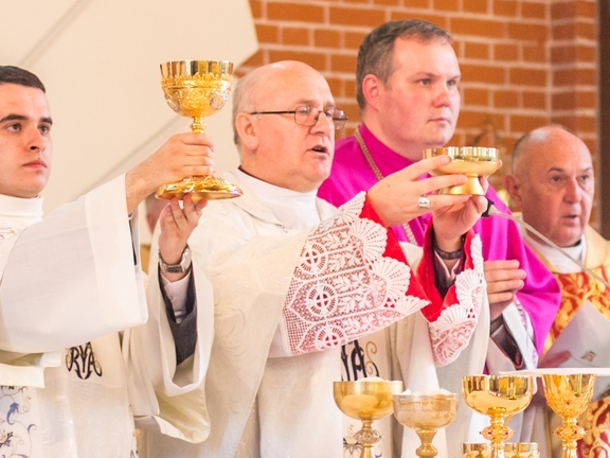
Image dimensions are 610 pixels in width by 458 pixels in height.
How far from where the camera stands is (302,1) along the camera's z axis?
43.1ft

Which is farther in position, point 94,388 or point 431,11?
point 431,11

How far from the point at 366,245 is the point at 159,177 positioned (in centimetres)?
65

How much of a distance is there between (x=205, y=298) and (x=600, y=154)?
24.9 ft

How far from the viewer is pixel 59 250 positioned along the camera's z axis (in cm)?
656

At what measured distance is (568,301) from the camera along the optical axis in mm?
9961

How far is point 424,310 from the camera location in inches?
283

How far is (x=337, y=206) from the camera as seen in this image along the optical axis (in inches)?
341

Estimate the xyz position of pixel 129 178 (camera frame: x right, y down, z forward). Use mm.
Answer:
(-384, -110, 6458)

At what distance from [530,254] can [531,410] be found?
49 cm

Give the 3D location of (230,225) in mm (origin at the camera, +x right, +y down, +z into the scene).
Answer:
(-193, -10, 7641)

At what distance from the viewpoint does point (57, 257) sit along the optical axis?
656cm

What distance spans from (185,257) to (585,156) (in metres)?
3.42

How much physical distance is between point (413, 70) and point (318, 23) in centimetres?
447

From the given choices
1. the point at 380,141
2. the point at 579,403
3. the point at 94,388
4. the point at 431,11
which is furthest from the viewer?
the point at 431,11

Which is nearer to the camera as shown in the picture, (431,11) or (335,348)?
(335,348)

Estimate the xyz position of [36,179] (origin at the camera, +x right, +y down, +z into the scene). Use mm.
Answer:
(-679, -125, 7456)

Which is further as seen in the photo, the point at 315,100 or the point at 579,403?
the point at 315,100

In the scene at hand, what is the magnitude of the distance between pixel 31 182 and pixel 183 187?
1.24 metres

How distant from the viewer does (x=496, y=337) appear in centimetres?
841

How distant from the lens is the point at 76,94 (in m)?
11.0

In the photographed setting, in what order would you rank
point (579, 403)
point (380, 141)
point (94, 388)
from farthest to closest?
point (380, 141)
point (94, 388)
point (579, 403)

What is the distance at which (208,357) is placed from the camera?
23.3ft
